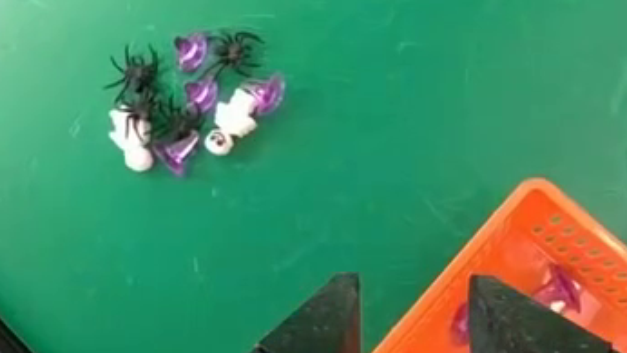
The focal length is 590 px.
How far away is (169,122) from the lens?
31.9cm

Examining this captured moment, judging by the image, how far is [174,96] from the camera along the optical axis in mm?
323

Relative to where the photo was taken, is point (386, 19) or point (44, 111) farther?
point (44, 111)

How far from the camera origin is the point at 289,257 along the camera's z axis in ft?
0.992

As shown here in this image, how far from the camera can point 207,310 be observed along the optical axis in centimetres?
30.8

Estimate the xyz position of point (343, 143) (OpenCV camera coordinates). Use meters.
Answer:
(0.016, -0.017, 0.304)

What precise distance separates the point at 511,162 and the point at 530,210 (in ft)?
0.150

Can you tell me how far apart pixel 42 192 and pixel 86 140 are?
0.038 m

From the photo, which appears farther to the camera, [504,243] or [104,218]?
[104,218]

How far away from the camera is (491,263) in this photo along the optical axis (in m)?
0.277

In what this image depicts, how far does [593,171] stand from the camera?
0.276 m

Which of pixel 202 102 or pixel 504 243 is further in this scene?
pixel 202 102

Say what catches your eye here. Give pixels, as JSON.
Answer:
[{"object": "orange tray", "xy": [595, 317]}]

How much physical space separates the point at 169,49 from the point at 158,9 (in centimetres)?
2.4

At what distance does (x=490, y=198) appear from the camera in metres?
0.285

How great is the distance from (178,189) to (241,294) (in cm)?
6.6

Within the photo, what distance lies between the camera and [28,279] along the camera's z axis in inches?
13.02

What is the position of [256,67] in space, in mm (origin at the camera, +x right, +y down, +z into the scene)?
(-30, -58, 318)
